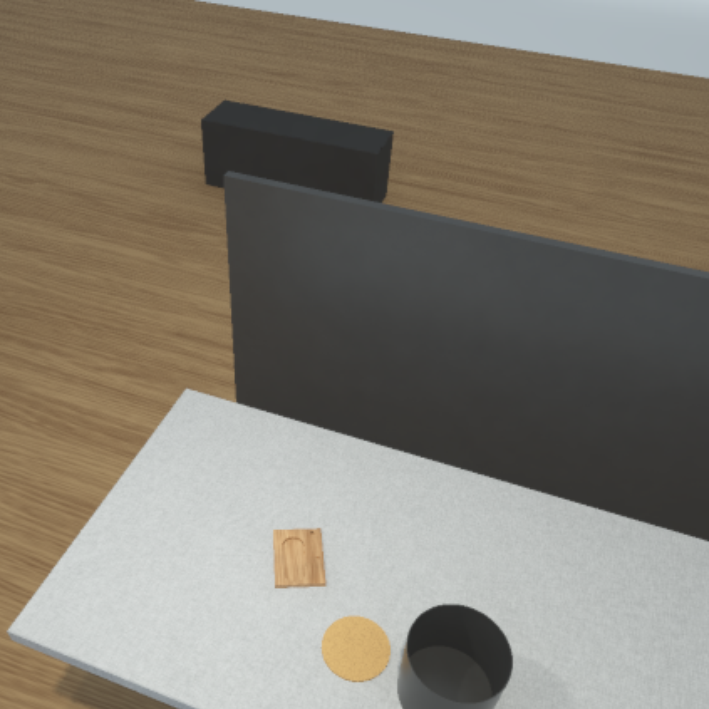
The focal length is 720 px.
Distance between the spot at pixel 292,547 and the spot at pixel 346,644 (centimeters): 18.2
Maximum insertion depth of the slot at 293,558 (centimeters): 0.7
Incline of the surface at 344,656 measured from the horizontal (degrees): 0
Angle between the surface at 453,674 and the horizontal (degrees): 0
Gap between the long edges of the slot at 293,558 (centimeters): 3.5
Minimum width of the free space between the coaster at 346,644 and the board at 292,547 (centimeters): 5.9
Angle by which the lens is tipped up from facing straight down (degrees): 50
